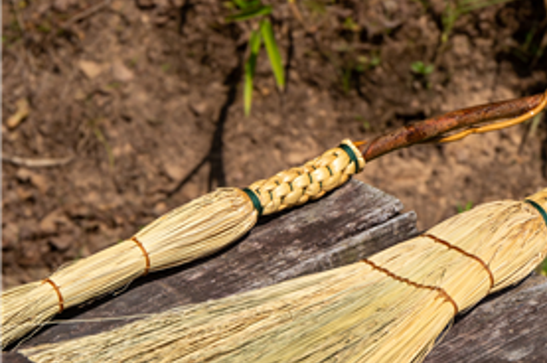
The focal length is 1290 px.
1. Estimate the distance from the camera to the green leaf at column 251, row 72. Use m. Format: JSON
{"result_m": 1.32}
